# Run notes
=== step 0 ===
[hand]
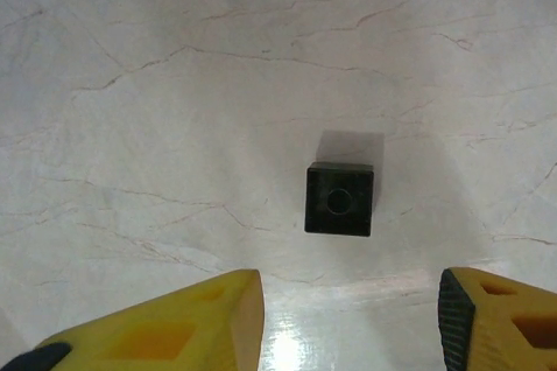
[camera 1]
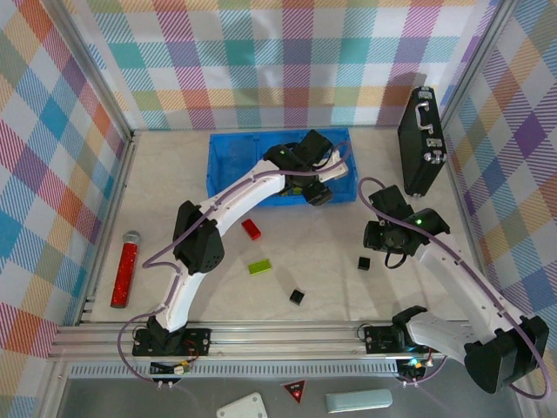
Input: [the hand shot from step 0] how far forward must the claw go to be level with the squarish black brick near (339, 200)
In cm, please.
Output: 11.3 centimetres
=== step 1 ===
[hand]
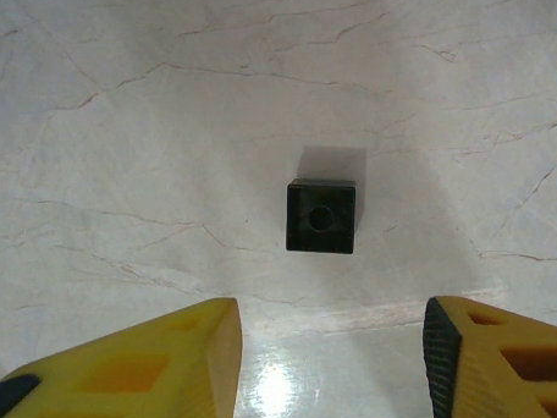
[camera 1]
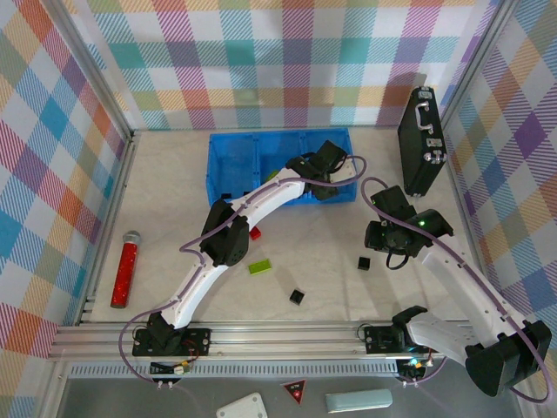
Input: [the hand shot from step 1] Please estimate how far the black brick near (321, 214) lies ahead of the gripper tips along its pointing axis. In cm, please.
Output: 11.9 centimetres
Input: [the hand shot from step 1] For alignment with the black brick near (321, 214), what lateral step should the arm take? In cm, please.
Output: 0.4 centimetres left
